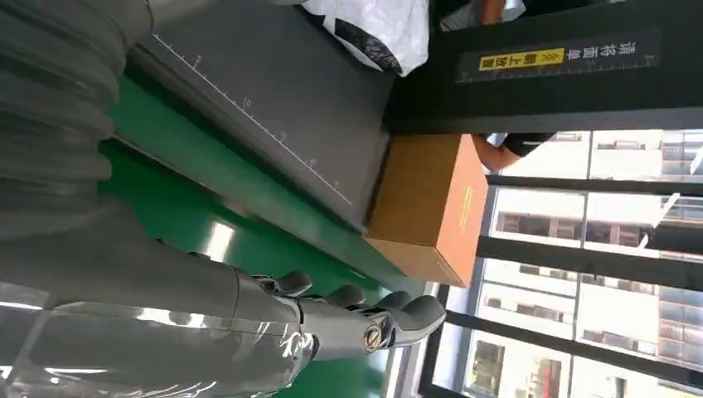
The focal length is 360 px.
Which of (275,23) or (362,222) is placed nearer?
(275,23)

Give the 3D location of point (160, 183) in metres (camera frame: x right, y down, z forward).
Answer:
(-0.158, -0.015, 0.294)

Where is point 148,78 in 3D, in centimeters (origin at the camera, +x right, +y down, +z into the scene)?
(-13.8, -8.4, 24.2)

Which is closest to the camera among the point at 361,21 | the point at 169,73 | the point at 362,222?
the point at 169,73

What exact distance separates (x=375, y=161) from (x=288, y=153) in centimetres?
17.6

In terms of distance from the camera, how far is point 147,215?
289mm

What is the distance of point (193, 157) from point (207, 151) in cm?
1.4

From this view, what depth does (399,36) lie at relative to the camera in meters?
0.372

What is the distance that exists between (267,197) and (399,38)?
0.215 meters

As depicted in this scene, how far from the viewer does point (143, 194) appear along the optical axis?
285 millimetres

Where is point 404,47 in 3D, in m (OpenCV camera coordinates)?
(0.057, -0.165, 0.384)

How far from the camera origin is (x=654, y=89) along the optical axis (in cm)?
34.9

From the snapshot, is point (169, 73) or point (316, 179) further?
point (316, 179)

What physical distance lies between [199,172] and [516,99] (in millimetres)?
353

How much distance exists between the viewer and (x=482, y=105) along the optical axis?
43.4 cm

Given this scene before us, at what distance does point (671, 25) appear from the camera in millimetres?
361

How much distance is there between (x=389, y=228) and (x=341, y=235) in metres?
0.067

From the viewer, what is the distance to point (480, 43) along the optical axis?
47.0cm

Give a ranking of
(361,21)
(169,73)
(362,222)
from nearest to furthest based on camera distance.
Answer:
(169,73) → (361,21) → (362,222)

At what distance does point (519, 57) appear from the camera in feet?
1.422

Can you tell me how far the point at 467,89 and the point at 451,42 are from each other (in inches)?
3.43

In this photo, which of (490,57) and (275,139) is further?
(490,57)

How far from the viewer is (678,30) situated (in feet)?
1.168
